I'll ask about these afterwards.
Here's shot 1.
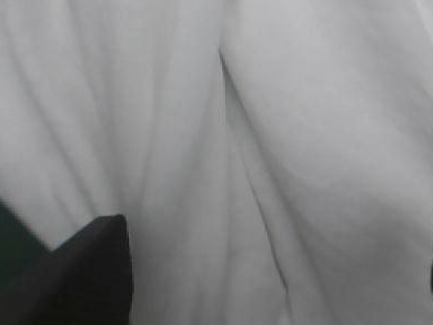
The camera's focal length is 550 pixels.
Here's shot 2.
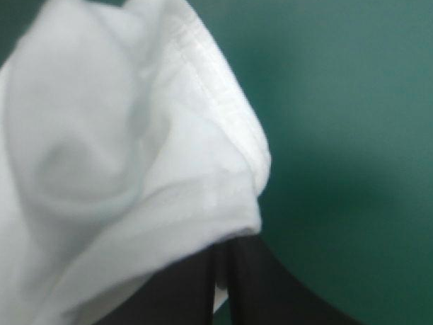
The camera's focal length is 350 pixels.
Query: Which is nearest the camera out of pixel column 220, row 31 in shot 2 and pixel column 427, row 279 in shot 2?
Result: pixel column 220, row 31 in shot 2
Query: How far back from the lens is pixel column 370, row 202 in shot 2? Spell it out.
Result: twelve centimetres
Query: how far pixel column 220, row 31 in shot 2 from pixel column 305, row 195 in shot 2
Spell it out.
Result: six centimetres
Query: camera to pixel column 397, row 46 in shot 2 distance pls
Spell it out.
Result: ten centimetres
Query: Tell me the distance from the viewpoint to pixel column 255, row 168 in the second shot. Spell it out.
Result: eleven centimetres
